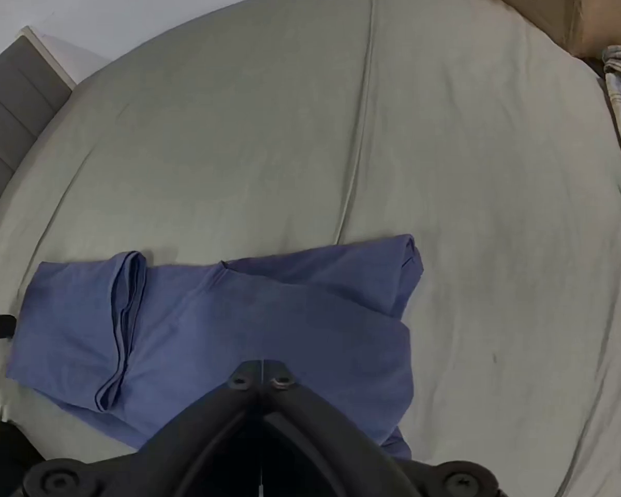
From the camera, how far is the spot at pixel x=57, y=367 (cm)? Its depth is about 19.8 cm.
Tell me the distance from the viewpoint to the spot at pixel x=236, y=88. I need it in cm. I'd say 38.9 cm.
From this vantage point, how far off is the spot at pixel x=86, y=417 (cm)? Roughly 18.9 cm from the viewpoint.
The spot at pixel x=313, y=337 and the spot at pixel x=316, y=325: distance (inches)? About 0.4 in, straight-line.
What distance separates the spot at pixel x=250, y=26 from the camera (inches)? That's 20.6 in.
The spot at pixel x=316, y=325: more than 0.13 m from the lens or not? Yep.
